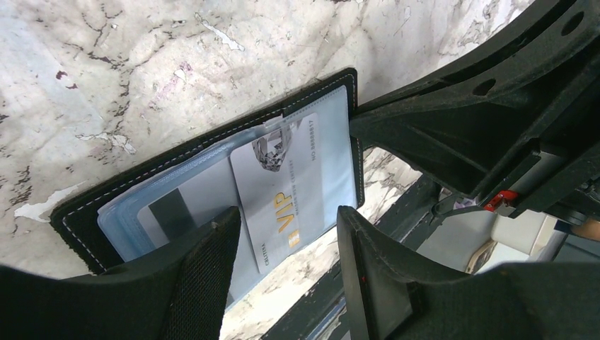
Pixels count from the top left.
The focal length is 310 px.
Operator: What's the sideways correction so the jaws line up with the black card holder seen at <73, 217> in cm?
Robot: left by 7.2
